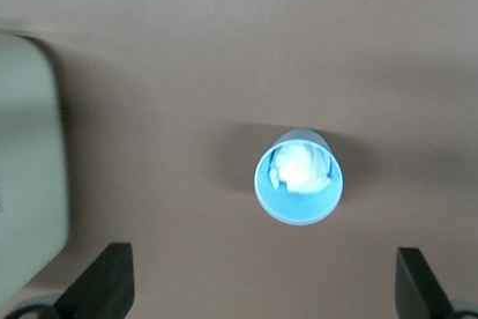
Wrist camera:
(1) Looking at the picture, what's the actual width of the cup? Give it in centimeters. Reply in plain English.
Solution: That'd be about 8.2 cm.
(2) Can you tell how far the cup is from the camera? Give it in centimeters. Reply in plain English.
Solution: 41.7 cm from the camera.
